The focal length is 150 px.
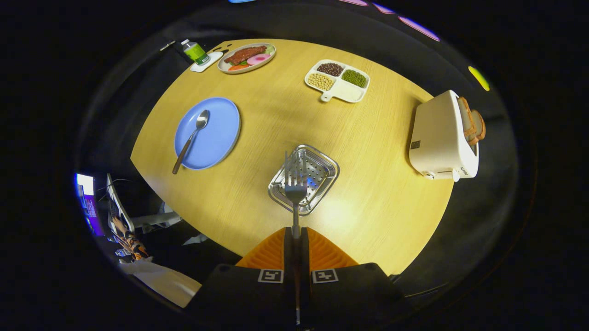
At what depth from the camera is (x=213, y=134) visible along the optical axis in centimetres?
32.1

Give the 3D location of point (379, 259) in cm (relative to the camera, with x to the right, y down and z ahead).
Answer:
(20.0, 25.0, 27.2)

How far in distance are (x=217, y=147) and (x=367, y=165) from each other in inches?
13.54

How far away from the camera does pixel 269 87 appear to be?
0.336 m

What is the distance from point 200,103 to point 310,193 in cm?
38.8

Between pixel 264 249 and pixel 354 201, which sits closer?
pixel 264 249

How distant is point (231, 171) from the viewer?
0.313 m

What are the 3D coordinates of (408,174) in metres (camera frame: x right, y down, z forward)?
(0.266, 0.008, 0.295)

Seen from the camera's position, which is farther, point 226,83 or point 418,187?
point 226,83

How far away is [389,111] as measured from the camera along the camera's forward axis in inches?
12.42

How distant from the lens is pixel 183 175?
1.044 feet

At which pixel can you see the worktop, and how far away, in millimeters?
(368, 151), 306 millimeters

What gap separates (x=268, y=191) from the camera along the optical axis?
0.304 m

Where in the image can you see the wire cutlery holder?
[316, 174]

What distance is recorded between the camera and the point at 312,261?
8.2 cm

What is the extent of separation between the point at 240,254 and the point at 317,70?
0.587 metres

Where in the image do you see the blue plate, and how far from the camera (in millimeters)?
(221, 124), 322 millimeters

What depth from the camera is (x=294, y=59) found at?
0.350m

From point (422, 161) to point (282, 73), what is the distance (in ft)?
1.455
